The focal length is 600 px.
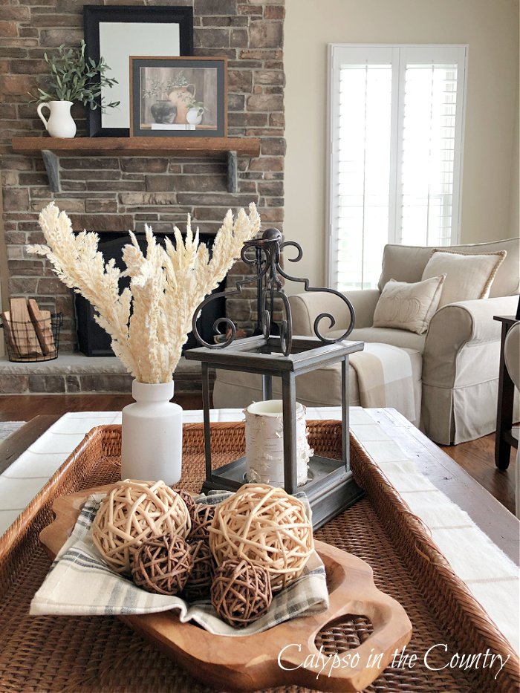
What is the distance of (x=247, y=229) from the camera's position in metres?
0.88

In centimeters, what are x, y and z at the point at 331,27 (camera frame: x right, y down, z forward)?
(49, -219, 413)

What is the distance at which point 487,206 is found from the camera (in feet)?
14.2

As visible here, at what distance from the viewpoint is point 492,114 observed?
166 inches

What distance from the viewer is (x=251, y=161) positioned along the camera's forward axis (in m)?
3.97

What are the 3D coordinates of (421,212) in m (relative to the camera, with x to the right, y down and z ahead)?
(1.15, -0.95, 4.29)

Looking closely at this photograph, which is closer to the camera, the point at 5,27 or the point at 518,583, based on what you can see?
the point at 518,583

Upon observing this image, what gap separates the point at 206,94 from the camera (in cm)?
376

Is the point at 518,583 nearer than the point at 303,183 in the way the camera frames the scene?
Yes

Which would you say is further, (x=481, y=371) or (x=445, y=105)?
(x=445, y=105)

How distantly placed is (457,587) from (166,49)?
13.0 ft

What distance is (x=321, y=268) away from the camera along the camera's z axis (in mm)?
4352

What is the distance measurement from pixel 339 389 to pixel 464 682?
1.87m

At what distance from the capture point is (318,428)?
1.20 meters

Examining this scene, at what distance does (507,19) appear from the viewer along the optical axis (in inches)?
162

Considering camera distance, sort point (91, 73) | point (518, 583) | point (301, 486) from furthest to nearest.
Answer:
point (91, 73)
point (301, 486)
point (518, 583)

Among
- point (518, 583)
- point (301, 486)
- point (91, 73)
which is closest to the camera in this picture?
point (518, 583)

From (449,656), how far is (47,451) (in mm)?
833

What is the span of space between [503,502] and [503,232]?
2725 mm

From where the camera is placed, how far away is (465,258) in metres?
3.08

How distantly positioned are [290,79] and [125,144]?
4.29ft

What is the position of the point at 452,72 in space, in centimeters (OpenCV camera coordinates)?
(132, -189, 414)

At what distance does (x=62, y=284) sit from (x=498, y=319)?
2.69 m
